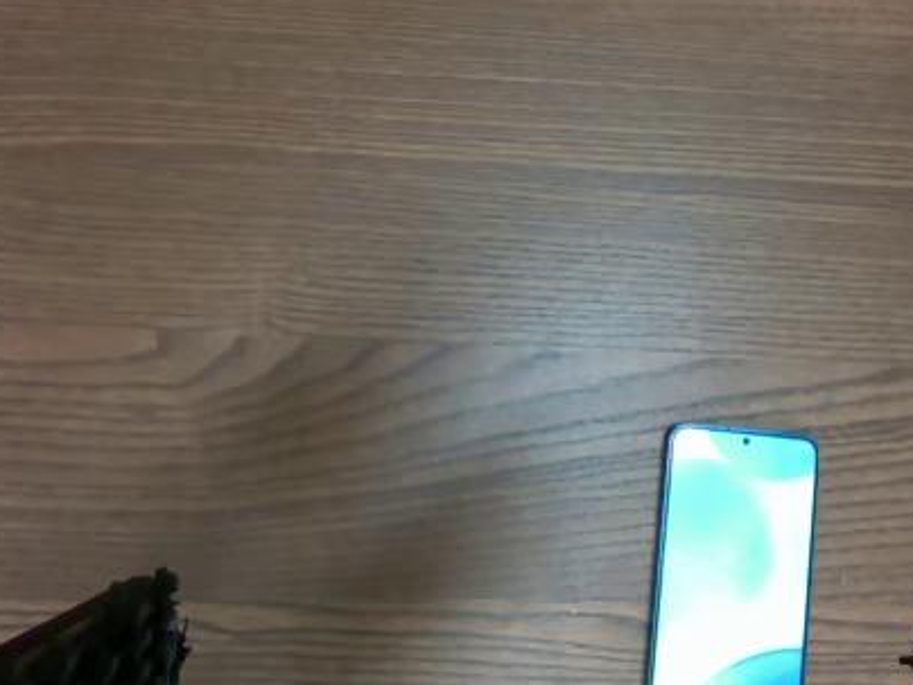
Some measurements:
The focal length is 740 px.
Give the straight-line distance between the phone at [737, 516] and the tool tip.
The fingertips are 10.9 in from the phone.
